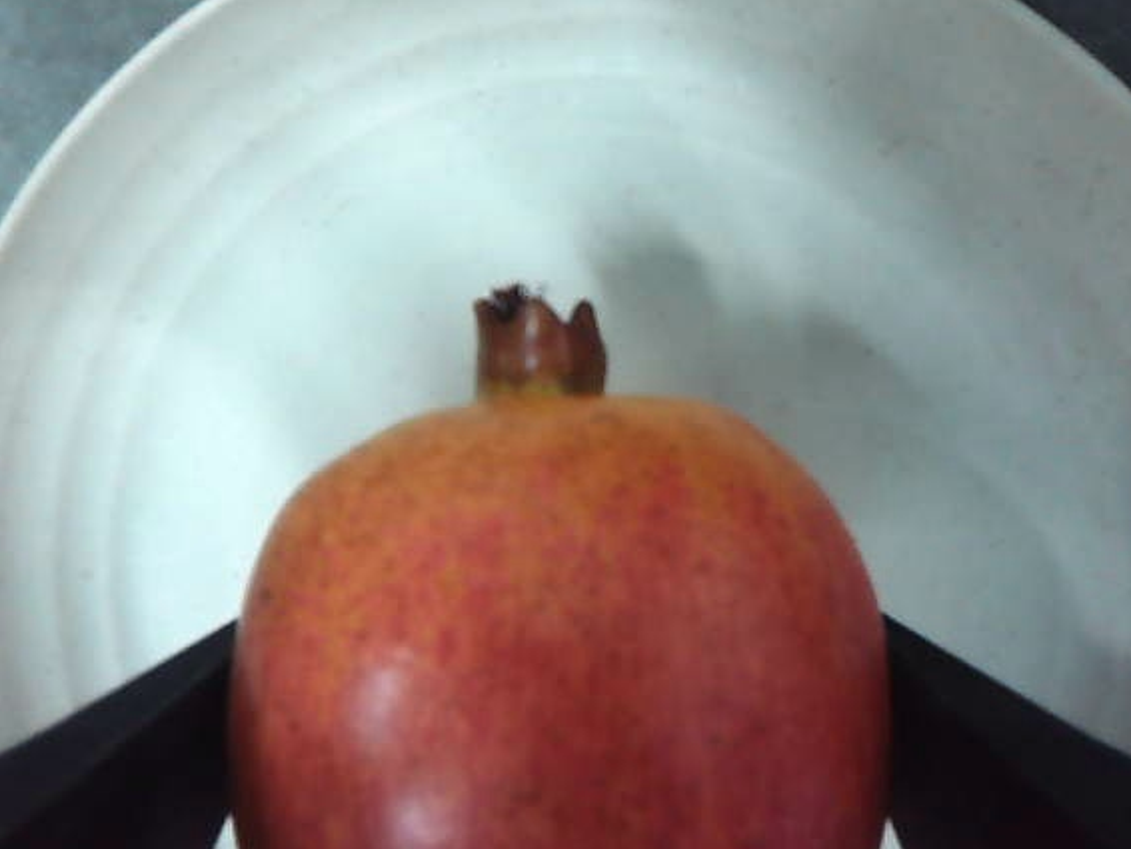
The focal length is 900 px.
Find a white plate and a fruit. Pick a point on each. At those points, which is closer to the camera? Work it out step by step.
White plate: pixel (854, 208), depth ≈ 13.4 cm
Fruit: pixel (562, 642), depth ≈ 7.9 cm
Comparison: 7.9 < 13.4
Closer: fruit
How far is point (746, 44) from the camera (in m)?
0.133
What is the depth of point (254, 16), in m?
0.127
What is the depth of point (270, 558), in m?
0.097
